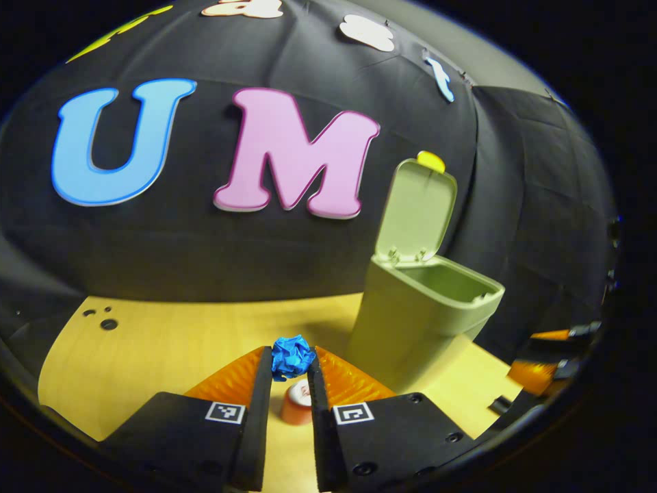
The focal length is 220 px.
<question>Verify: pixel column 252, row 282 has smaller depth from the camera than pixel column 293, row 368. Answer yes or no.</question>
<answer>no</answer>
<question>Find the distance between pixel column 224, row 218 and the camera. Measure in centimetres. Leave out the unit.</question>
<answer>42.0</answer>
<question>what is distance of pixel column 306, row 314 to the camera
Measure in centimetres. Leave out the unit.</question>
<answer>61.7</answer>
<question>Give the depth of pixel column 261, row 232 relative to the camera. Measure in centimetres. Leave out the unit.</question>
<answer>47.9</answer>
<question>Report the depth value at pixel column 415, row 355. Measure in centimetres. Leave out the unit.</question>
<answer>25.2</answer>
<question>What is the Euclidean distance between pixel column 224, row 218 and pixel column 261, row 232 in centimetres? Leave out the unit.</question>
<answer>9.5</answer>
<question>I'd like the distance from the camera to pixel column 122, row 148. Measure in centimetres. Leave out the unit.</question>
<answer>23.1</answer>
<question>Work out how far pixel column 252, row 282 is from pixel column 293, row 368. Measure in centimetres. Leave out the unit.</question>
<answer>47.3</answer>
